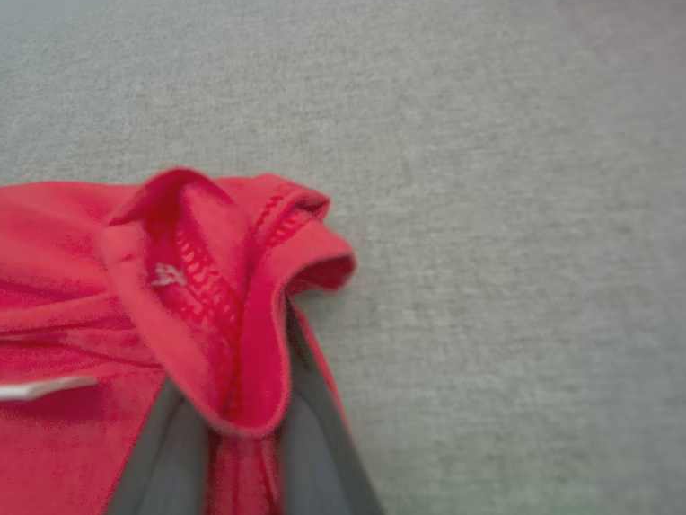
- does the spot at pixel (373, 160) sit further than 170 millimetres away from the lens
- No.
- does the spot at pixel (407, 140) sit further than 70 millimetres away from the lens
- Yes.
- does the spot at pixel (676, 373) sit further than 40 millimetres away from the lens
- Yes.
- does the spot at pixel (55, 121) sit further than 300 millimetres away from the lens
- No.
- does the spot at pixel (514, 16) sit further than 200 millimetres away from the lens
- No.
